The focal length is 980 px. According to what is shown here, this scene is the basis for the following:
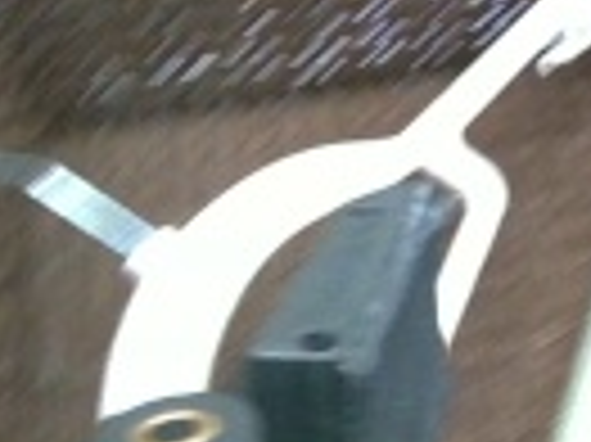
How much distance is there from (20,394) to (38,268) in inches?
1.97

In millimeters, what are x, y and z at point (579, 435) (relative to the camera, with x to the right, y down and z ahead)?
(82, 63, 277)

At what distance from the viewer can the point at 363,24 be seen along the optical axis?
1.197 feet

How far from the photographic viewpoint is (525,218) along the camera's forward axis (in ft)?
1.081

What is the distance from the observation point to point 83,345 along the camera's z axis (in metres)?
0.323

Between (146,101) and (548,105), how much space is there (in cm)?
14.7

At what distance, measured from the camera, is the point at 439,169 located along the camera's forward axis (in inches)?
13.54

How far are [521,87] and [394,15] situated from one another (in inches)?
2.18

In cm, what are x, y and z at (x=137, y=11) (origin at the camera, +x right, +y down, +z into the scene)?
(-5.0, -7.1, 35.1)

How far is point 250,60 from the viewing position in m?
0.371

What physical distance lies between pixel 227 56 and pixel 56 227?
0.271ft

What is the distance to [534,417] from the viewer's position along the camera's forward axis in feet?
0.927

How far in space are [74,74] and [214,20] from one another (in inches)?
2.01

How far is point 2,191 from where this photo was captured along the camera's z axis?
1.066ft

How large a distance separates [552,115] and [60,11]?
17.2 cm

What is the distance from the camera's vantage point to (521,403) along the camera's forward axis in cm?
28.6

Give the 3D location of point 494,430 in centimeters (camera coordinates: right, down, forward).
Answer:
(5.8, 6.1, 28.2)

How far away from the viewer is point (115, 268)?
0.341 meters
